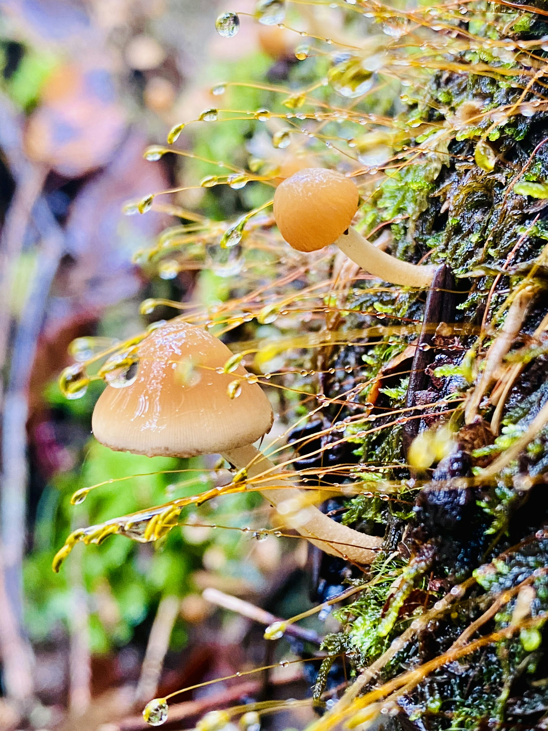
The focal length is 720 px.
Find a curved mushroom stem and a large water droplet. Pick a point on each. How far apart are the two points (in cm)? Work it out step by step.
Curved mushroom stem: pixel (312, 515), depth ≈ 6.8 cm
Large water droplet: pixel (88, 347), depth ≈ 7.0 cm
Gap across the image ≈ 2.7 cm
Depth gap = 7.0 − 6.8 = 0.2 cm
Straight-line distance = √(gap across the image² + depth gap²) = √(2.7² + 0.2²) = 2.7 cm
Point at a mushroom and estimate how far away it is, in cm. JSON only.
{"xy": [210, 425], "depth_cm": 6.3}
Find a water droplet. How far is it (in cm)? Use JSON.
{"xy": [351, 78], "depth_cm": 5.6}
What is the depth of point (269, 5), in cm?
6.5
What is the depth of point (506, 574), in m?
0.055
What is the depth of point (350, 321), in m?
0.085
